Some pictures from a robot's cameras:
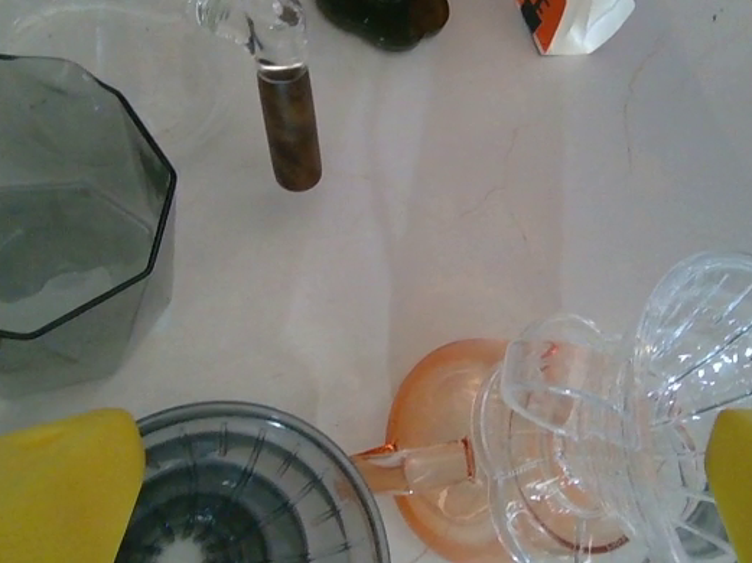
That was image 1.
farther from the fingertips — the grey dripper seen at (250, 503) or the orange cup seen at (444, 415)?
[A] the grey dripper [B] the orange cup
[B] the orange cup

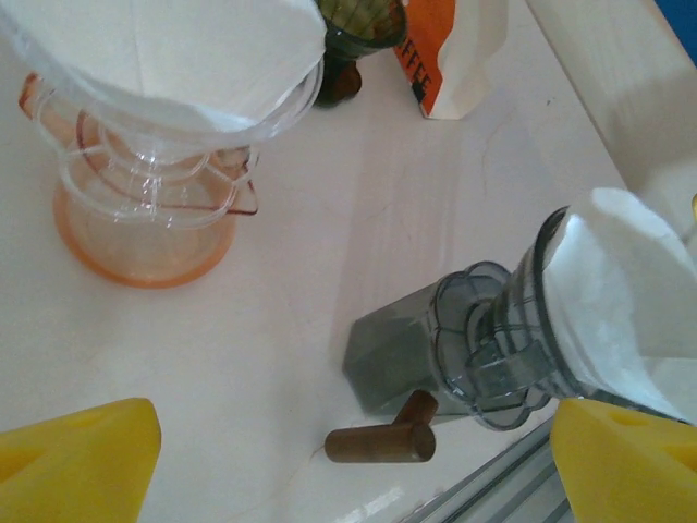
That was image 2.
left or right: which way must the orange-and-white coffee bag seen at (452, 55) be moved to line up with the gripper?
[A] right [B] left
[B] left

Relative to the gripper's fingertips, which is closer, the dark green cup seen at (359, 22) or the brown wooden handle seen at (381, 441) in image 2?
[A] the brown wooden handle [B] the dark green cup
[A] the brown wooden handle

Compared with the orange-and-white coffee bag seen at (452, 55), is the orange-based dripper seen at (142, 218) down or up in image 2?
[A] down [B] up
[A] down

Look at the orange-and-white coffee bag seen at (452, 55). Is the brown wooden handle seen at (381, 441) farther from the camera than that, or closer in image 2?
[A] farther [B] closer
[B] closer

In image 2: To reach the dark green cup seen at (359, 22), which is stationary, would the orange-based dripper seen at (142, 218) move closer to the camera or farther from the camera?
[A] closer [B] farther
[B] farther

